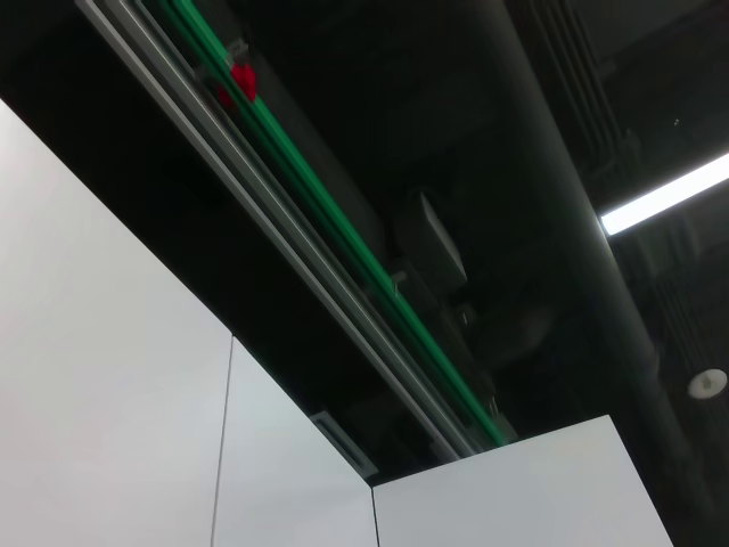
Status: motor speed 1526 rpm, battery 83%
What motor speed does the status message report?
1526 rpm

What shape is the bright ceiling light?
It is a long, straight, narrow bar.

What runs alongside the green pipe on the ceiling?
Grey metallic pipes or rails run next to it.

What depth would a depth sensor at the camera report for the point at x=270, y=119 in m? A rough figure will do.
2.2 meters

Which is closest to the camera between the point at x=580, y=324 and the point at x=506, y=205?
the point at x=506, y=205

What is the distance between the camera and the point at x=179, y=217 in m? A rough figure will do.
2.3 meters

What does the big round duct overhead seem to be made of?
It seems to be made of metal, painted dark.

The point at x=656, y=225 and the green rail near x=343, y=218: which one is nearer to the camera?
the green rail near x=343, y=218

